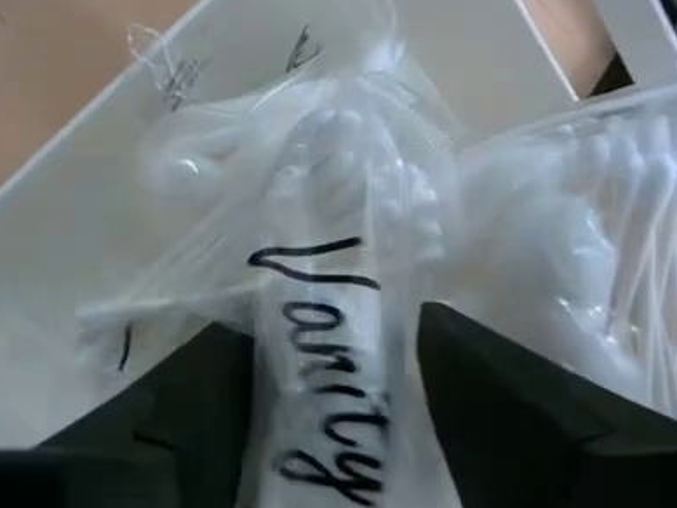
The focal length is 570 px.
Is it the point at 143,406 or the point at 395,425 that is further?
the point at 395,425

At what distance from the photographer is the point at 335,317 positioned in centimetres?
10.2

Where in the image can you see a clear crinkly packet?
[340, 190]

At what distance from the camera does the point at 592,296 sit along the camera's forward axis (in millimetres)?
120

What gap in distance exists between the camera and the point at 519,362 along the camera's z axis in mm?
81

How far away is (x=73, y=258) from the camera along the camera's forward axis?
0.500 ft

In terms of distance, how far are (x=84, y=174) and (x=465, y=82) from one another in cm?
12.1

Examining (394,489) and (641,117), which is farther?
(641,117)

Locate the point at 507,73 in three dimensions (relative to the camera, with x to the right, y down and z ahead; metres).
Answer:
(0.051, -0.055, 0.177)

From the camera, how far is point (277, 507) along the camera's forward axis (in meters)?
0.10

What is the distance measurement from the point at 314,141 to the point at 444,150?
0.098 feet

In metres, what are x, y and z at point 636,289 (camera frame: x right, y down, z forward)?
(0.066, 0.008, 0.132)

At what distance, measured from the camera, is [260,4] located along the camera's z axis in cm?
16.4

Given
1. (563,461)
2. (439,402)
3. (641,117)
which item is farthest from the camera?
(641,117)

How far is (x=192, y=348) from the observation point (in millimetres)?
83

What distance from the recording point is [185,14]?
15.7 centimetres

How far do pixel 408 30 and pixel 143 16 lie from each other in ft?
0.26

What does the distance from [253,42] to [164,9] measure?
0.03m
